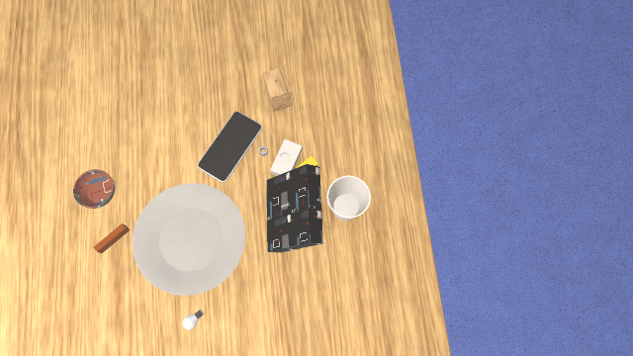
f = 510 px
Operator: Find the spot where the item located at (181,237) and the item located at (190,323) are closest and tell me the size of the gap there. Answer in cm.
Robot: 3
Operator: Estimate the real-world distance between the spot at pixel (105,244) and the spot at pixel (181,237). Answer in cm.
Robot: 15
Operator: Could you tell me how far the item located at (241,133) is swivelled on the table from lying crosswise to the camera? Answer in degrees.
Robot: 59
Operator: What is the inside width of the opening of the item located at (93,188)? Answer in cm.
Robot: 8
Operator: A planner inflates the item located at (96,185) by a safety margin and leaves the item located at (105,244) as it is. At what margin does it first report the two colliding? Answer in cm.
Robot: 6
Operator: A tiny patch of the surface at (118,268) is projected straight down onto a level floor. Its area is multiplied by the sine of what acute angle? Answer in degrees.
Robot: 90
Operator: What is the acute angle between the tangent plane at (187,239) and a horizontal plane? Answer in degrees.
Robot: 0
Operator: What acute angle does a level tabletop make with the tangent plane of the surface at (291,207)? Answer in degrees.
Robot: 50
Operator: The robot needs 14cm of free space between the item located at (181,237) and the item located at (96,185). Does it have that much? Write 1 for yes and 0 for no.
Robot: 0
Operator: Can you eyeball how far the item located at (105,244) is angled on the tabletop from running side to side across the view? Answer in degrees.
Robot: 43
